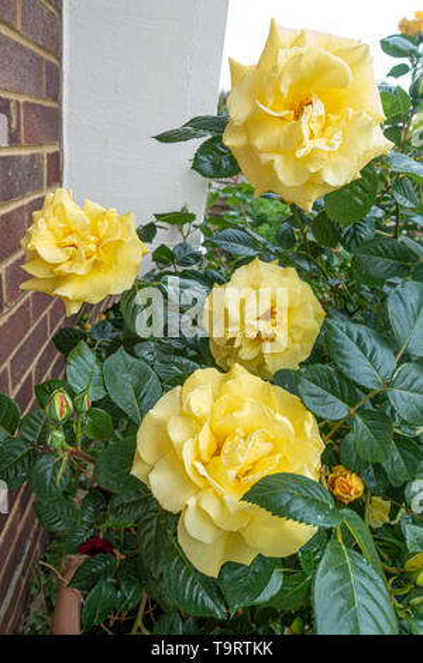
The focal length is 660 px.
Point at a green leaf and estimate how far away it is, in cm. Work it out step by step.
Pixel: (295, 500)
Edge pixels: (250, 488), (337, 512)
Span in the image = √((337 − 250)² + (512 − 488)²) = 90 px
Physical span ≈ 4.7 cm
Distance from the camera = focal length × physical span ÷ span in the image = 660 × 4.7 ÷ 90 = 34.5 cm
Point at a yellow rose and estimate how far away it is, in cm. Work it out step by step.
Pixel: (227, 463)
Edge pixels: (216, 370), (233, 559)
Span in the image = √((233 − 216)² + (559 − 370)²) = 190 px
Physical span ≈ 10.6 cm
Distance from the camera = focal length × physical span ÷ span in the image = 660 × 10.6 ÷ 190 = 36.8 cm
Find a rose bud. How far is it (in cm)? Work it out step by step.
Pixel: (344, 484)
Edge pixels: (332, 471), (357, 498)
Span in the image = √((357 − 332)² + (498 − 471)²) = 37 px
Physical span ≈ 2.7 cm
Distance from the camera = focal length × physical span ÷ span in the image = 660 × 2.7 ÷ 37 = 48.2 cm
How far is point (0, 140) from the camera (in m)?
0.617
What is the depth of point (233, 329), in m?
0.454
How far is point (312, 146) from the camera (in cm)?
38.8
